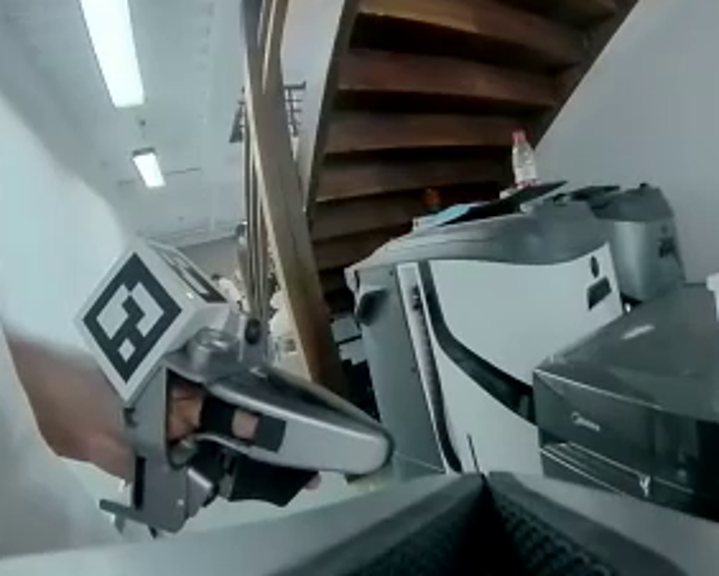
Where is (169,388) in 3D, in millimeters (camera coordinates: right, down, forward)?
(-103, 52, 208)

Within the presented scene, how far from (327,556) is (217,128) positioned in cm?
411.6

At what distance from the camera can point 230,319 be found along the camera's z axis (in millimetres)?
249

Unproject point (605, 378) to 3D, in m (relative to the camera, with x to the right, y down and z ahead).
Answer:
(0.297, 0.116, 0.401)

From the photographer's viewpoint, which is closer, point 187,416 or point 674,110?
point 187,416

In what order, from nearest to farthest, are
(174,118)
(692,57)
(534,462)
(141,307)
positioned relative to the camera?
(141,307)
(534,462)
(692,57)
(174,118)

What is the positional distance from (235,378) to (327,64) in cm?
121.8

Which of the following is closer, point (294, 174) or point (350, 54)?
point (350, 54)

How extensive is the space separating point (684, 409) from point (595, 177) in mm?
1722

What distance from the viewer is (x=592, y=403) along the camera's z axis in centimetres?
39.7

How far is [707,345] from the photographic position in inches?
14.85

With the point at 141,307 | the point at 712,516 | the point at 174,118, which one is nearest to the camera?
the point at 141,307

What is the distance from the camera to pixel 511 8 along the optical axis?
125.8cm

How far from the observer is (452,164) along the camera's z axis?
77.64 inches

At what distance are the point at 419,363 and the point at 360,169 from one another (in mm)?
1116

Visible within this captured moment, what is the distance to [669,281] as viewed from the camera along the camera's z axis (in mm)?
1112

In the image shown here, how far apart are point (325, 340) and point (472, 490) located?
1.699 metres

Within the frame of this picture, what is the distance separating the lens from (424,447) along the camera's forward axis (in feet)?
3.306

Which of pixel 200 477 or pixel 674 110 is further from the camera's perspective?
pixel 674 110

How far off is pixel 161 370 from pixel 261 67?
1768mm

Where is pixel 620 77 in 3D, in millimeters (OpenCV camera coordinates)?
(1117, -998, 1353)

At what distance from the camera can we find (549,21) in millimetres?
1341

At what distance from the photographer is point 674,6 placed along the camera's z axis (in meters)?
1.029
